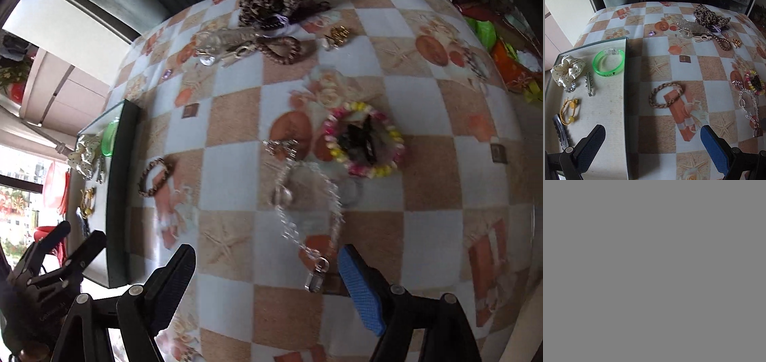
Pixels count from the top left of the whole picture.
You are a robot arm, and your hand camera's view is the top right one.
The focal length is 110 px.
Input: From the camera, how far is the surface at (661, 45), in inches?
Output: 10.2 in.
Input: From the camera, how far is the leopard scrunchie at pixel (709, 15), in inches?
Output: 10.2 in.
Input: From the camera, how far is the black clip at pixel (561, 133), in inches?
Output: 6.5 in.
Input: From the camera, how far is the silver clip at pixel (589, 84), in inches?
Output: 8.2 in.
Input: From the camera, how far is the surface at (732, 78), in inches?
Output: 8.6 in.
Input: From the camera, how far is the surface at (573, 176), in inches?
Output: 1.5 in.
